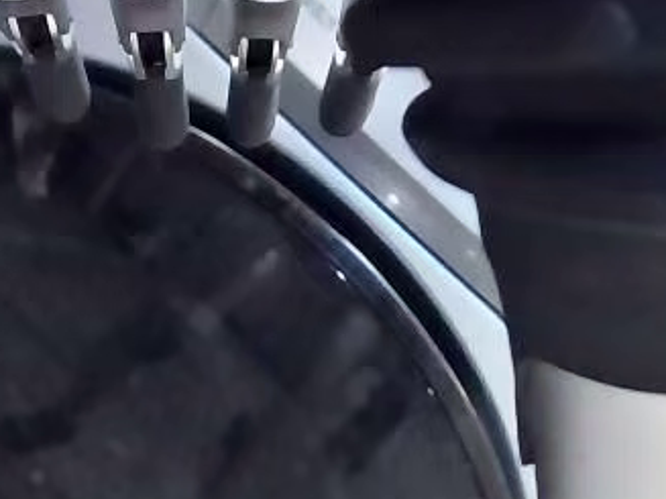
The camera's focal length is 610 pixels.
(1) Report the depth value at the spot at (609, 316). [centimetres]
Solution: ~7.6 cm
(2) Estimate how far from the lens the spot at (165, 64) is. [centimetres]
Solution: ~15.9 cm
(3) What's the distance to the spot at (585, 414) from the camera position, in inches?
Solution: ~3.6 in
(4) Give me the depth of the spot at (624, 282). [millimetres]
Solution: ~64 mm
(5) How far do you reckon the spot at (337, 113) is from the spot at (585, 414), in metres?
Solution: ~0.113 m
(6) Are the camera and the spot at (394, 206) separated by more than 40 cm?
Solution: no
